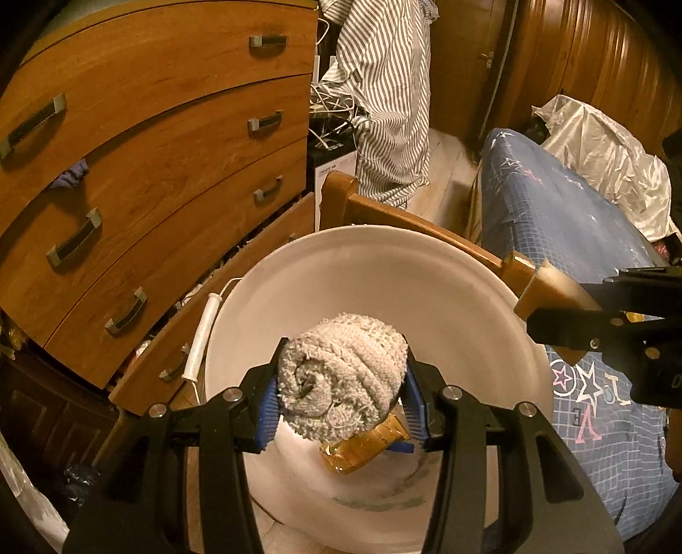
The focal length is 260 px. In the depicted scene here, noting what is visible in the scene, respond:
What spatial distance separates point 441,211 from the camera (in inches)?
47.39

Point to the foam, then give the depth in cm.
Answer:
[554,286], 8.0 cm

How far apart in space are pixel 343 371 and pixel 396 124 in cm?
108.5

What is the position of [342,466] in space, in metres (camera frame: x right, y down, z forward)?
(-0.001, 0.177, 0.207)

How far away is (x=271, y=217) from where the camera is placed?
67.6 cm

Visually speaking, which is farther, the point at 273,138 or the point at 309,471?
the point at 273,138

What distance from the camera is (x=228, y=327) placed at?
5.98 inches

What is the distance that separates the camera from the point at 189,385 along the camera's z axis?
0.563 m

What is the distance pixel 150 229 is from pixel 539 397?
527 mm

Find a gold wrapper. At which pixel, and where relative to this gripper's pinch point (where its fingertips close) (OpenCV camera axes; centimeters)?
[367,448], offset (2.3, 12.7, 8.9)

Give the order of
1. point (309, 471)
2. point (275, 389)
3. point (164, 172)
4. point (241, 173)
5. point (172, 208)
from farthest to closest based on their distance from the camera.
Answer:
point (241, 173)
point (172, 208)
point (164, 172)
point (309, 471)
point (275, 389)

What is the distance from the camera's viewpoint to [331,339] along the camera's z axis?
84mm

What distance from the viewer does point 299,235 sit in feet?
2.598

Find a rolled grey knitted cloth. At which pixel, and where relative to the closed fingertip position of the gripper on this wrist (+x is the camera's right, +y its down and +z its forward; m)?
[341,362], offset (0.000, -0.010, -0.052)

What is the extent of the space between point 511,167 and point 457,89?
6.340ft

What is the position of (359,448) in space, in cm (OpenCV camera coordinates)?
(1.5, 16.1, 21.9)

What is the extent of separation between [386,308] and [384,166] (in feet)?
2.888

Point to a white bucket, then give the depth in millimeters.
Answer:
(384, 232), 221 millimeters

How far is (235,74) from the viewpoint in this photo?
310 millimetres

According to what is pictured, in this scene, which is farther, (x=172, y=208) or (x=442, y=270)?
(x=172, y=208)

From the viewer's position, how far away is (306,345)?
0.083 m
